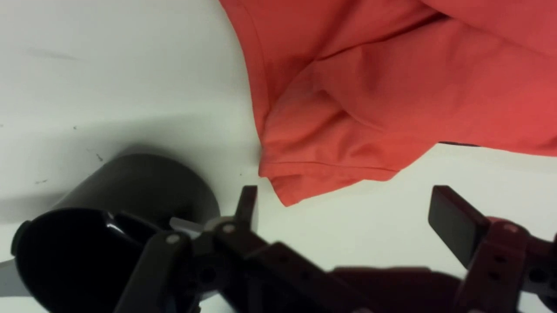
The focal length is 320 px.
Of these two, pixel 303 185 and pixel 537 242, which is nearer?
pixel 537 242

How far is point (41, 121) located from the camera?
0.24 metres

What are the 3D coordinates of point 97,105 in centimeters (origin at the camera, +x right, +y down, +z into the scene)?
(-13.3, -3.8, 23.3)

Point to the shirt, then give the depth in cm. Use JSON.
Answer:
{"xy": [392, 91], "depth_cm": 20.8}

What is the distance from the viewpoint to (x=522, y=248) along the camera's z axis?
102 millimetres

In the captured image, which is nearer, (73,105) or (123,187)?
(123,187)

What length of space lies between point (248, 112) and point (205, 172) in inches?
2.46

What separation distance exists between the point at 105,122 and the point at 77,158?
42 millimetres

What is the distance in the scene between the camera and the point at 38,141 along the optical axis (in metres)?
0.25

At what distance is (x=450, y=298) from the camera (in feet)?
0.28

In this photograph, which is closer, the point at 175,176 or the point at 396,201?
the point at 175,176

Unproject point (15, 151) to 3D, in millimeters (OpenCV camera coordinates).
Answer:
(-206, -5, 249)

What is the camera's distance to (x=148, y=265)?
9.5 cm

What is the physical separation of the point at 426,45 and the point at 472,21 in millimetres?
27

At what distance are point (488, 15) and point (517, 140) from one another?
99 mm

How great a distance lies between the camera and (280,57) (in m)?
0.21

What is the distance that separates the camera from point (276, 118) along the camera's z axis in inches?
8.43

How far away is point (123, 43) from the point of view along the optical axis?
21.4 centimetres
